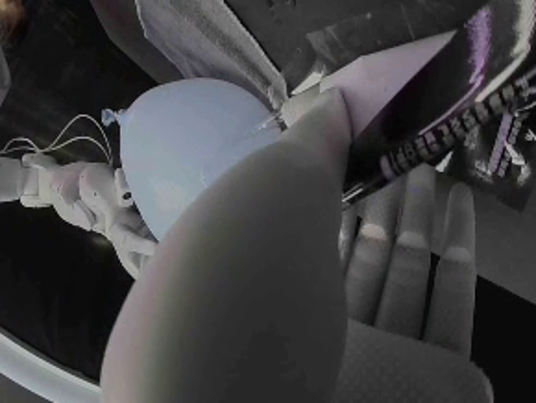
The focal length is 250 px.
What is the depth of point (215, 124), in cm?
21.0
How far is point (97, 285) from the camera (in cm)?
117.2
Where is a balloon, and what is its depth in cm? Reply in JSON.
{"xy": [180, 137], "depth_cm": 20.8}
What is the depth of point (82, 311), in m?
1.14
